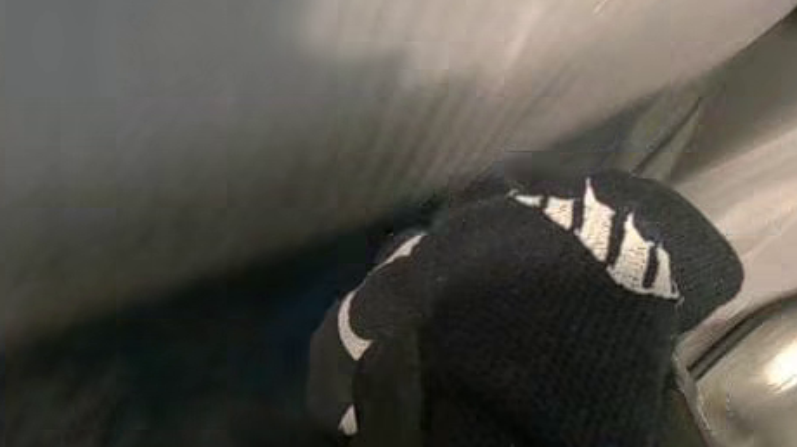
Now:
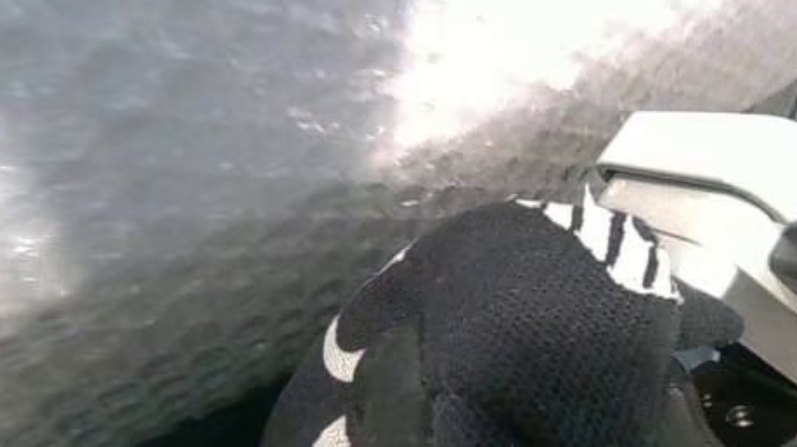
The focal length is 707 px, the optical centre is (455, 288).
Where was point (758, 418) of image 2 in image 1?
hidden
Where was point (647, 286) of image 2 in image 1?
on the gripper
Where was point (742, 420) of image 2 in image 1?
hidden
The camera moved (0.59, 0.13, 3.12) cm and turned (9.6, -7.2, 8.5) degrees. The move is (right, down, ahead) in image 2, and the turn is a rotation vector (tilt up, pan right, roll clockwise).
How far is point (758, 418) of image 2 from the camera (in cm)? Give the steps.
Match in image 1: hidden, so can't triangulate
Depth ≈ 12.7 cm
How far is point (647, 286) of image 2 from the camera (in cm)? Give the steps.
Match in image 1: it moves with the camera, so can't triangulate
Depth ≈ 7.2 cm
